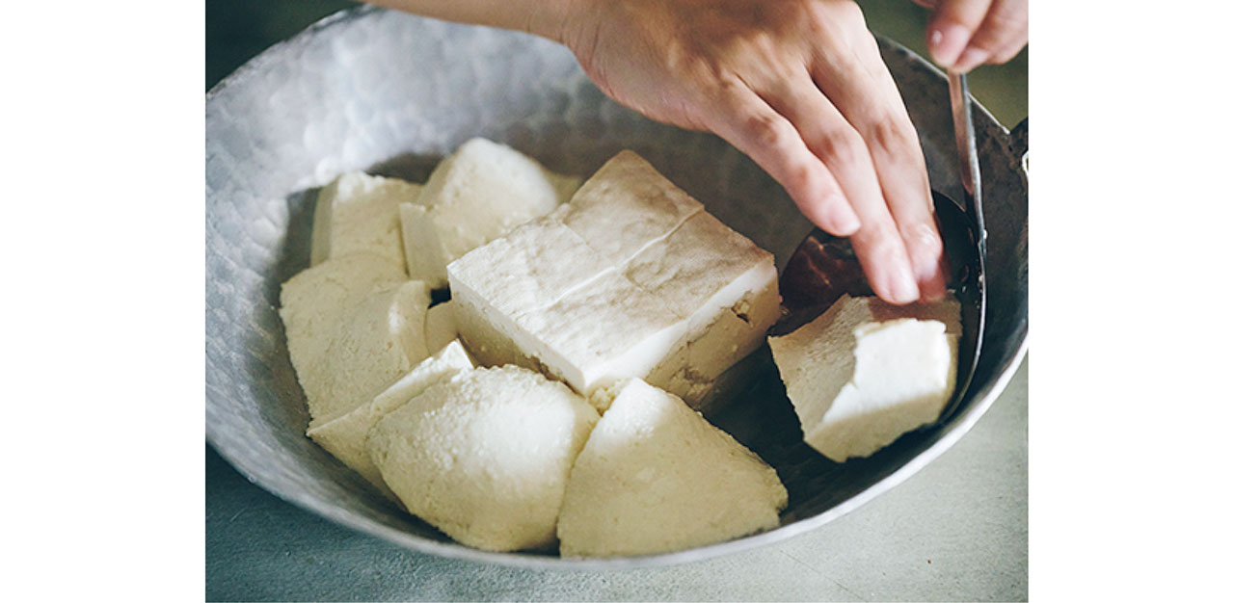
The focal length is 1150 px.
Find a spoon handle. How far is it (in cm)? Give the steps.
Location: (966, 150)
Edges: (956, 74), (981, 254)
Size in pixels = √((981 - 956)² + (254 - 74)²) = 182 px
True size ≈ 6.7 cm
Depth = focal length · true size / size in pixels = 1150 · 6.7 / 182 = 42.3 cm
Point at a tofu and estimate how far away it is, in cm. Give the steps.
Location: (620, 287)
Edges: (452, 293), (778, 287)
Size in pixels = √((778 - 452)² + (293 - 287)²) = 326 px
True size ≈ 12.1 cm
Depth = focal length · true size / size in pixels = 1150 · 12.1 / 326 = 42.7 cm
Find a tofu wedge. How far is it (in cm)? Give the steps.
Location: (485, 456)
Edges: (374, 465), (581, 445)
Size in pixels = √((581 - 374)² + (465 - 445)²) = 208 px
True size ≈ 6.9 cm
Depth = focal length · true size / size in pixels = 1150 · 6.9 / 208 = 38.1 cm
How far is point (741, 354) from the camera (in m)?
0.45
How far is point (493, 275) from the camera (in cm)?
42.8
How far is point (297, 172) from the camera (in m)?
0.51
